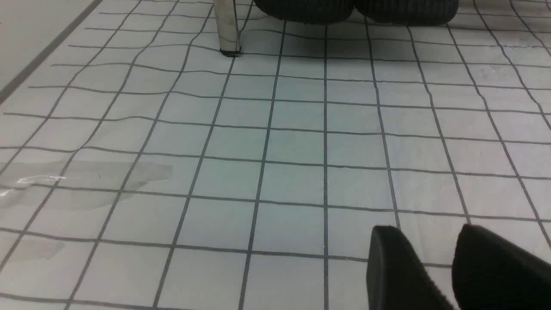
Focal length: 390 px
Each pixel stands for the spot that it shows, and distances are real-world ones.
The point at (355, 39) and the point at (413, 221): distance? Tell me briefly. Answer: Estimated: 248 mm.
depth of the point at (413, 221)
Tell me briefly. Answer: Approximately 261 mm.
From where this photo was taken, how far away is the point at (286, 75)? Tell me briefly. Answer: The point at (286, 75) sits about 385 mm away.
